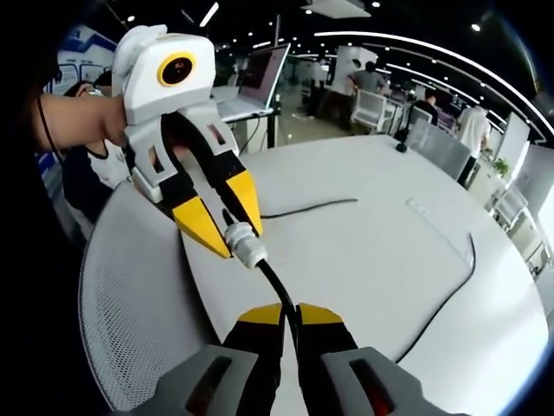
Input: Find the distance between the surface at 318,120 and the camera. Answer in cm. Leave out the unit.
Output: 339.5
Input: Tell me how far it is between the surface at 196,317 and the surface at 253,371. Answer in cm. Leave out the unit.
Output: 26.3
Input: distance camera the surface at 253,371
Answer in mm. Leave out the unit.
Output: 42
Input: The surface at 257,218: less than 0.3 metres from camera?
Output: yes
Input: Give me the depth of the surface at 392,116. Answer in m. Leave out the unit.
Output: 2.726
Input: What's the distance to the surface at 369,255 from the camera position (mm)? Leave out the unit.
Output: 335
